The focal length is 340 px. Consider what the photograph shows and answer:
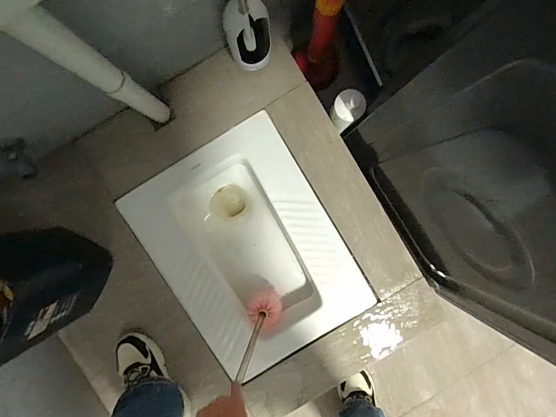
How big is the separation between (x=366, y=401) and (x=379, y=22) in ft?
3.550

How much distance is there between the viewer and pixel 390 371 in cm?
107.3

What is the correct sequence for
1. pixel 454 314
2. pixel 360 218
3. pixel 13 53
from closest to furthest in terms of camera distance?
pixel 13 53 < pixel 360 218 < pixel 454 314

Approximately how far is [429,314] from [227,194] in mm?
696

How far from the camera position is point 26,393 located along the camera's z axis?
0.712m

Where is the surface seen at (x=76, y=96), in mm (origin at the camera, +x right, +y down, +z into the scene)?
(-462, -257, 774)

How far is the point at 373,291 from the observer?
89.9cm

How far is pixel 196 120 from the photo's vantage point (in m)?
0.902

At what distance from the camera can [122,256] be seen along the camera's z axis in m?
0.891

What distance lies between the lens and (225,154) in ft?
2.936

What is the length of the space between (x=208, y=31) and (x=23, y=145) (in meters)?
0.489

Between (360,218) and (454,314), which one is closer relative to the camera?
(360,218)

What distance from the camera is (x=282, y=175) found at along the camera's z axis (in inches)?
34.83

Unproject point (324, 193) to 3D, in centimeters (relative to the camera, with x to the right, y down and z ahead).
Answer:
(12.2, -3.9, 88.2)

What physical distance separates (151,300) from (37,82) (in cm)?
57.2

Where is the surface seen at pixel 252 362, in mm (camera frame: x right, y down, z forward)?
(-67, 410, 900)

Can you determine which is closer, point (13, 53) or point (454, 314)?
point (13, 53)

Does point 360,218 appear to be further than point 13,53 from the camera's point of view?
Yes

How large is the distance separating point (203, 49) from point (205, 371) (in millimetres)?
824

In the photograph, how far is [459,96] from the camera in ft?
2.131

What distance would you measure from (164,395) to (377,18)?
3.551ft

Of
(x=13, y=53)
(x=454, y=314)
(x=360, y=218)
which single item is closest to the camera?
(x=13, y=53)

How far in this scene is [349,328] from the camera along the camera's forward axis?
91.0 cm
